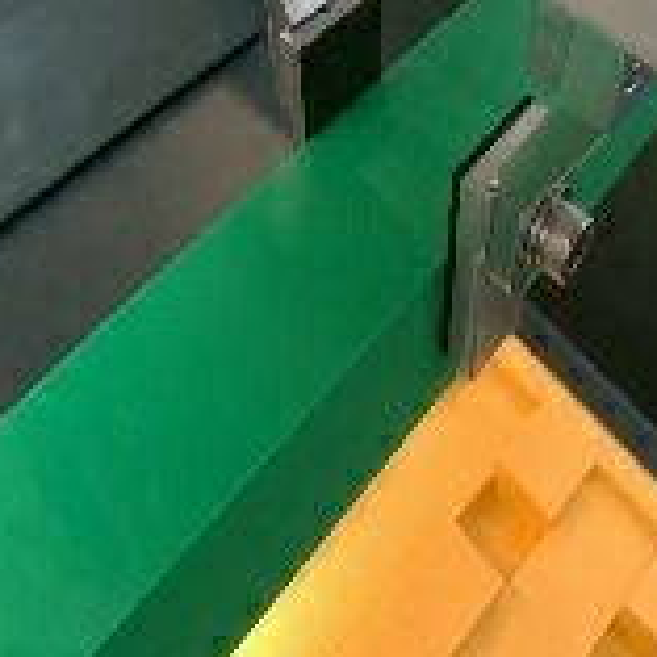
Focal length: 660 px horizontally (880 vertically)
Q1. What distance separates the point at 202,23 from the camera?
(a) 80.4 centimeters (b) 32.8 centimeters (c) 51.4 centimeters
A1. c

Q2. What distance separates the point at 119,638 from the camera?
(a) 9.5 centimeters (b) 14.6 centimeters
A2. a

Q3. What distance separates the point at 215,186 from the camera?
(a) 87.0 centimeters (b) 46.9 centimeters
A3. b

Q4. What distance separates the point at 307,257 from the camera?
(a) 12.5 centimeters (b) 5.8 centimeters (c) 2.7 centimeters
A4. a

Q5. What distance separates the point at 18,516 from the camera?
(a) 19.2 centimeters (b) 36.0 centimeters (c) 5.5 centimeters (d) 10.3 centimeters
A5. d

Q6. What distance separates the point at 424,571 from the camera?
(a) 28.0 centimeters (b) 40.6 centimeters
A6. a

